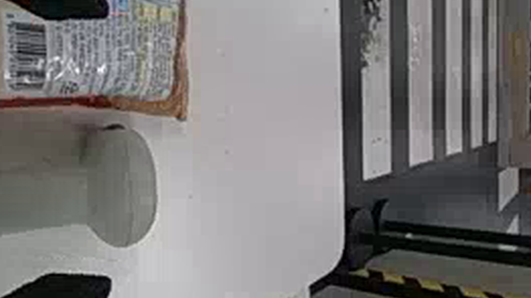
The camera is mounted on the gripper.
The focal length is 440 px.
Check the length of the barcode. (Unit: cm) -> 3.1cm.
